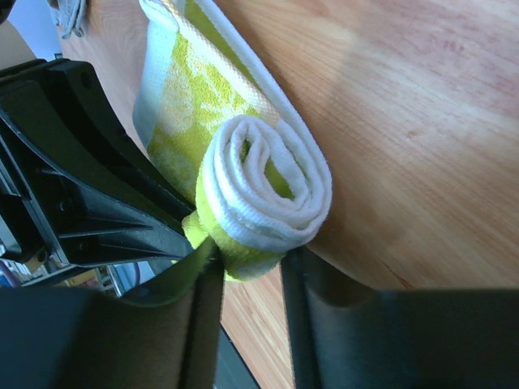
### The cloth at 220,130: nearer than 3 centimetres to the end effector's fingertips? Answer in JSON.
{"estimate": false}

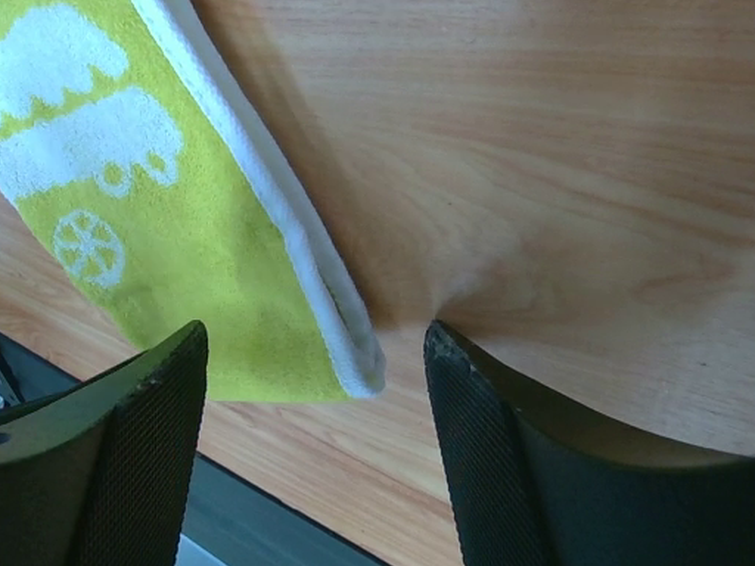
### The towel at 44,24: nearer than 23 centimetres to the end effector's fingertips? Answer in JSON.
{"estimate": true}

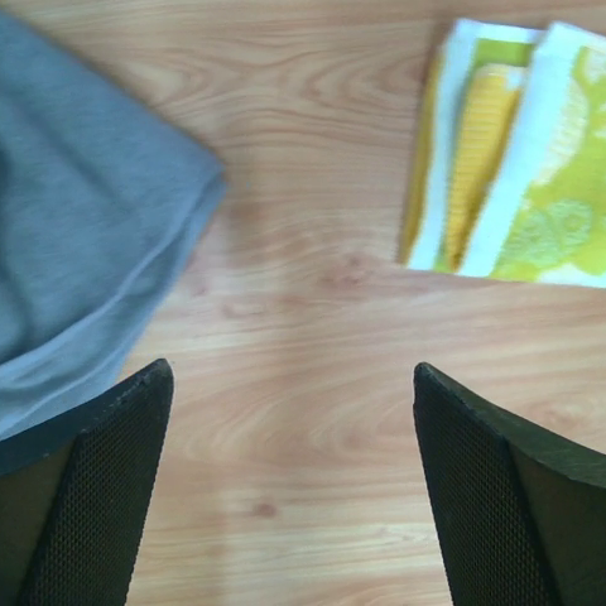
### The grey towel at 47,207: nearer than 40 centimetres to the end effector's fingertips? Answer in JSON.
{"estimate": true}

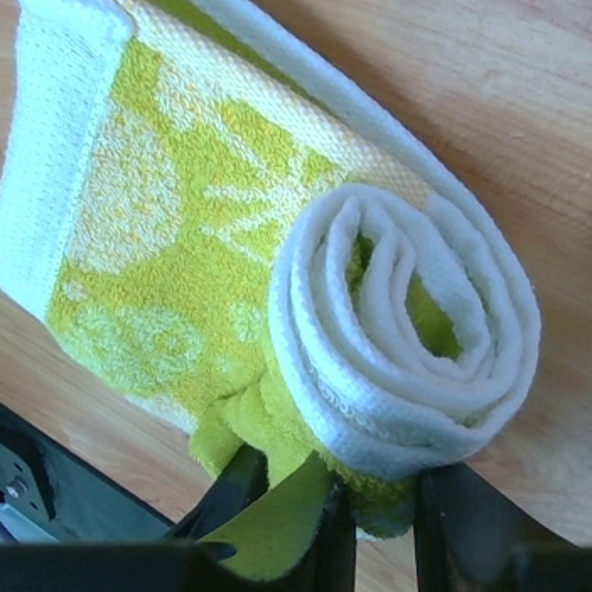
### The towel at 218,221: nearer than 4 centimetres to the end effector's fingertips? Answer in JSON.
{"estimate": false}

